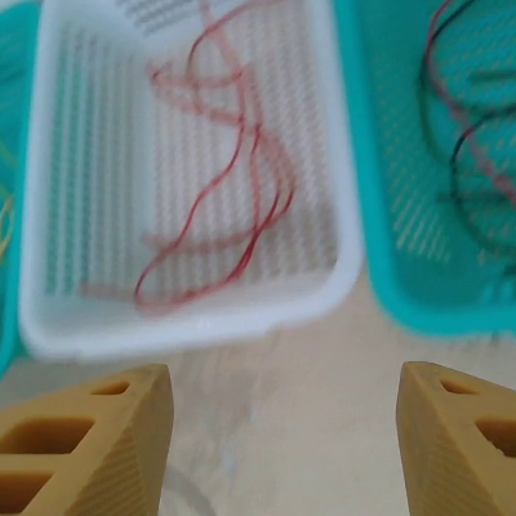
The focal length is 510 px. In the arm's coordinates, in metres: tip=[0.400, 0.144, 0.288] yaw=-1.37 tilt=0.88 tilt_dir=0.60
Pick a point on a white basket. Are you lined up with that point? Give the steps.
White basket: pixel (120, 164)
Where the gripper would land if it went straight down: (470, 377)
Offset right in the image ≈ -0.284 m
Offset up in the image ≈ 0.184 m
Image right, in the arm's axes = (cos(yaw), sin(yaw)) = (cos(-1.37), sin(-1.37)) = (0.199, -0.980)
Image up, in the arm's axes = (-sin(yaw), cos(yaw)) = (0.980, 0.199)
Move = offset right × image right + offset up × image up = -0.284 × (0.199, -0.980) + 0.184 × (0.980, 0.199) = (0.124, 0.315) m
New position = tip + move = (0.400, 0.144) + (0.124, 0.315) = (0.524, 0.459) m
Length of the move = √(0.124² + 0.315²) = 0.339 m
Lined up (within 0.02 m)? 0.339 ≥ 0.02, so no
